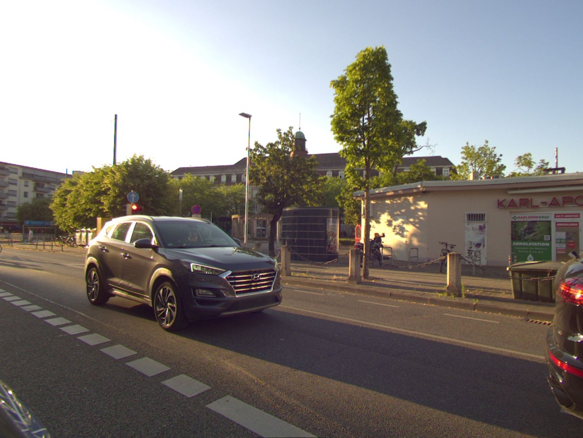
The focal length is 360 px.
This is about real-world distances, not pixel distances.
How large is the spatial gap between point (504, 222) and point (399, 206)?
515 centimetres

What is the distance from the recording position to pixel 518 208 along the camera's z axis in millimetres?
16441

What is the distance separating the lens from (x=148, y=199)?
27.9 m

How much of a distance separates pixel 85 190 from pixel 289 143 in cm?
1982

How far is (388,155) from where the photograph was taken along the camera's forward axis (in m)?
11.5

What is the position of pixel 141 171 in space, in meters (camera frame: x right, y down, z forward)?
(-11.93, -3.67, 29.07)

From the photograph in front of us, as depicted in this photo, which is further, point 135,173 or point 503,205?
point 135,173

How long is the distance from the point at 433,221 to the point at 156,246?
15.6 m

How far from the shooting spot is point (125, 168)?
29.7 metres

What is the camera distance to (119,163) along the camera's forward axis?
32658 mm

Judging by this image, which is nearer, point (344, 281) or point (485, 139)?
point (344, 281)

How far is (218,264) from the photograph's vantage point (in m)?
5.06

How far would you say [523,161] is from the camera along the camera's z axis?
37341 mm

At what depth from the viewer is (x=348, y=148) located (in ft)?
36.5

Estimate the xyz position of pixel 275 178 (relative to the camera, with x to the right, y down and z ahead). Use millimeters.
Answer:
(-933, -2268, 21178)

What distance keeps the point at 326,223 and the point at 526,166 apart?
30.8 m

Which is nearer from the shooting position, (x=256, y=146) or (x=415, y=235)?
(x=415, y=235)

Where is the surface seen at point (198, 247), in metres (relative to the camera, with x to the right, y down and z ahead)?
(-1.47, 0.44, 5.81)

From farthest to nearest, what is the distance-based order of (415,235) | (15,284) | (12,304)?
(415,235) > (15,284) > (12,304)

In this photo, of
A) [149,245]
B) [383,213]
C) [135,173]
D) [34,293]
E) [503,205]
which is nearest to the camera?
[149,245]

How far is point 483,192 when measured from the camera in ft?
56.6

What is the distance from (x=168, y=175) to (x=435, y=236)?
22.1 metres

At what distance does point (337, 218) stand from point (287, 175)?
18.1ft
